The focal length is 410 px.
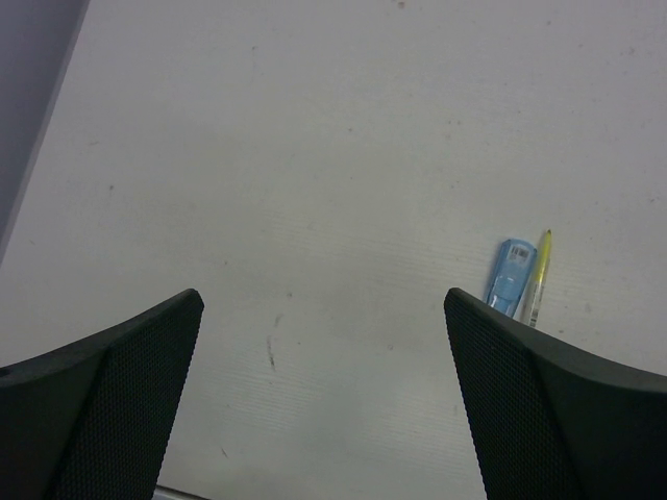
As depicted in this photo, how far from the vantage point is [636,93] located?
13.64 inches

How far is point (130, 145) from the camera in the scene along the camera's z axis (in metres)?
0.373

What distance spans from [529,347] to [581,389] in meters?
0.019

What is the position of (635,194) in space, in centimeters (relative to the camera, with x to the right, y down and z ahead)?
(24.4, -4.9, 33.2)

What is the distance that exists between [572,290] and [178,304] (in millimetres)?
307

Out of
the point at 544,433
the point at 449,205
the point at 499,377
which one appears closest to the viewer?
the point at 544,433

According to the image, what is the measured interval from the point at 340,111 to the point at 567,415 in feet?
1.090

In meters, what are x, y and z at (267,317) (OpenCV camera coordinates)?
(-0.060, 0.053, 0.337)

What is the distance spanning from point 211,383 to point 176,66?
0.964 ft

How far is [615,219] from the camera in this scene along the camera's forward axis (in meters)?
0.330

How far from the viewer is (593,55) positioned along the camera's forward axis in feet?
1.165

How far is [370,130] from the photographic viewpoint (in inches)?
14.10

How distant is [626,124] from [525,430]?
0.359 m

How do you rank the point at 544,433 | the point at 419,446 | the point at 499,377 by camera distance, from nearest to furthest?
the point at 544,433, the point at 499,377, the point at 419,446

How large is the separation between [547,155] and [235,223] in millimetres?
274

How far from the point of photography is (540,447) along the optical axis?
0.082 m

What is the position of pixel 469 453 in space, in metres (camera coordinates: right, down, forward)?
(0.099, 0.154, 0.308)

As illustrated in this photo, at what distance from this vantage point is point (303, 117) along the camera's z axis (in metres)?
0.365

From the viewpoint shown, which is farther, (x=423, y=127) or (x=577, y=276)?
(x=423, y=127)

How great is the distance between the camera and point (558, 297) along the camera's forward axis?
1.059 ft

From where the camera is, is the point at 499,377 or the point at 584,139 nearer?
the point at 499,377

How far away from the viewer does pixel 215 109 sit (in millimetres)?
372

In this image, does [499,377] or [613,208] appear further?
[613,208]
